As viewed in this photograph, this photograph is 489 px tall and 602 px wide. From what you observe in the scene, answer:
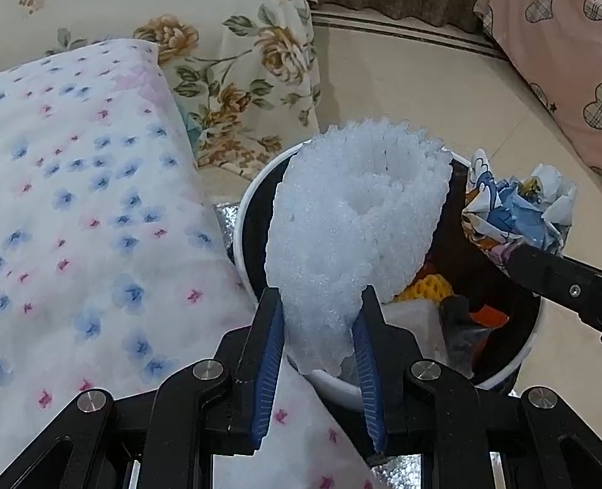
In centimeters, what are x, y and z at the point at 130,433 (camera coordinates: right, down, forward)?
(-3.4, 3.9, 6.7)

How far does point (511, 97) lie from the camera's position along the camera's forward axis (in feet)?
4.415

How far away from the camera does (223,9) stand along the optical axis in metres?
0.664

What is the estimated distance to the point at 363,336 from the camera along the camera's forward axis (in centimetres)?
9.8

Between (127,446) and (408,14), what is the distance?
2117 millimetres

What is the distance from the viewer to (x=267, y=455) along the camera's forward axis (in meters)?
0.131

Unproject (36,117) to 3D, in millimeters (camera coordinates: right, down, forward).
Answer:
(-195, -86, 226)

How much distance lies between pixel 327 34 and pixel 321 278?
159.1 cm

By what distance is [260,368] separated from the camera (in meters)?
0.084

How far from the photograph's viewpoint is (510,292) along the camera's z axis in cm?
23.9

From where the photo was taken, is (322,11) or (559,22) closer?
(559,22)

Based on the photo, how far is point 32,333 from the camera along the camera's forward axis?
0.464 ft

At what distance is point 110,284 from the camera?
0.535 ft

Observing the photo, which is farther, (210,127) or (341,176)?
(210,127)

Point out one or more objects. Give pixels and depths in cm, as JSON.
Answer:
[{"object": "bin", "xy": [510, 368], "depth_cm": 17.8}]

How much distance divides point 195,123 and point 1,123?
644mm

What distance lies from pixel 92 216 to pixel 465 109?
132.7 cm

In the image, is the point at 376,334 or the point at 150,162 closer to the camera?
the point at 376,334
